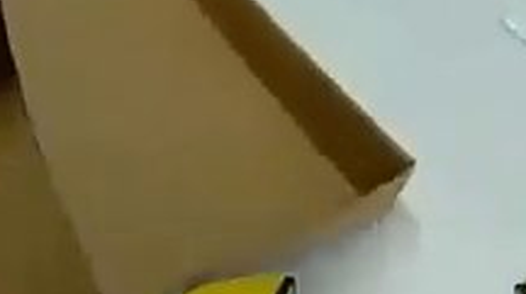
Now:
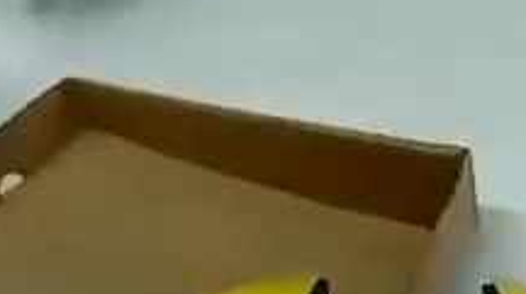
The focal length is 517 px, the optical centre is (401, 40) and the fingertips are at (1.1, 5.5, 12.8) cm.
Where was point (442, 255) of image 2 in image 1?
[349, 218]
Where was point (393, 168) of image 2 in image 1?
[361, 141]
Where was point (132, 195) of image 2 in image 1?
[177, 30]
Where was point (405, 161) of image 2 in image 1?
[372, 142]
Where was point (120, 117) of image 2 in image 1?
out of view
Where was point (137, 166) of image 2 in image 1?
[182, 12]
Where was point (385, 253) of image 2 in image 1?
[317, 192]
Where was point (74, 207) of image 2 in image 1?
[123, 13]
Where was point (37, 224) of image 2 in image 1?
[92, 1]
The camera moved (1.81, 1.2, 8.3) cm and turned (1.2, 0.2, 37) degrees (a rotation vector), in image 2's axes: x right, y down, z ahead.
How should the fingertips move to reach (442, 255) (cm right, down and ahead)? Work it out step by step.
Same point in image 1: (349, 218)
Lens distortion: too large to triangulate
Estimated depth ~ 15.9 cm
Right of the camera ~ 1.4 cm
Down from the camera ~ 7.1 cm
Offset = (right, down, depth) - fingertips = (1.4, 7.1, 15.9) - (1.1, 5.5, 12.8) = (0.3, 1.6, 3.1) cm
Would the fingertips close on that exact spot? no
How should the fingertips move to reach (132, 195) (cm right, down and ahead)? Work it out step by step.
Same point in image 1: (177, 30)
Lens distortion: too large to triangulate
Estimated depth ~ 24.1 cm
Right of the camera ~ -14.4 cm
Down from the camera ~ 8.3 cm
Offset = (right, down, depth) - fingertips = (-14.4, 8.3, 24.1) - (1.1, 5.5, 12.8) = (-15.5, 2.8, 11.3) cm
Would the fingertips close on that exact spot? no
